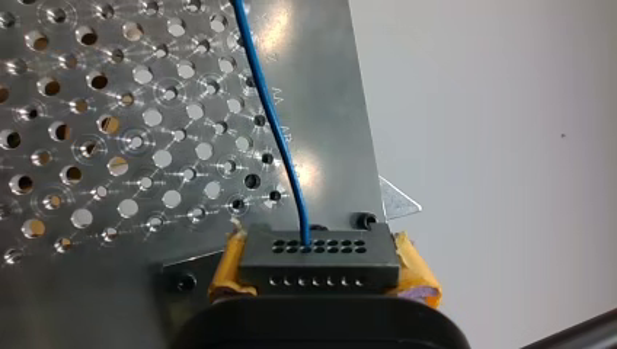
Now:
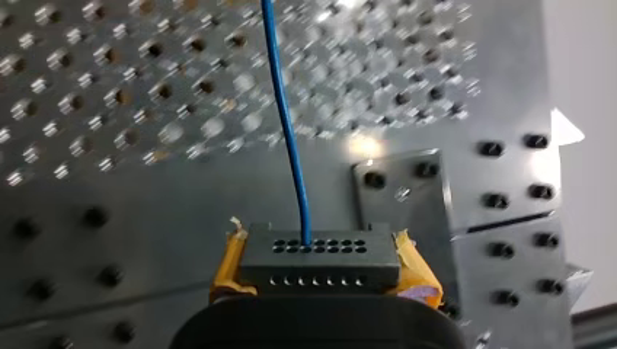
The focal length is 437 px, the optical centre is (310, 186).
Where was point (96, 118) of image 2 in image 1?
out of view
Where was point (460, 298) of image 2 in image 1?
out of view
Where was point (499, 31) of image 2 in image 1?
[315, 114]
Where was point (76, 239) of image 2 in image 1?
out of view
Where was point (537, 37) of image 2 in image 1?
[356, 117]
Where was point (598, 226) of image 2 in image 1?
[455, 289]
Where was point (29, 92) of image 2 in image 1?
out of view
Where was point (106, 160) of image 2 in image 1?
out of view
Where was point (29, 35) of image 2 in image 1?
out of view
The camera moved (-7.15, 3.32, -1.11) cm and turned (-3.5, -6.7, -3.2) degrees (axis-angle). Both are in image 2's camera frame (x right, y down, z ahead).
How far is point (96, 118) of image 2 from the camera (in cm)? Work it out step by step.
In image 1: out of view, so can't triangulate
Depth ≈ 20.5 cm
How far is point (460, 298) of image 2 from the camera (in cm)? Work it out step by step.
In image 1: out of view, so can't triangulate
Depth ≈ 25.2 cm
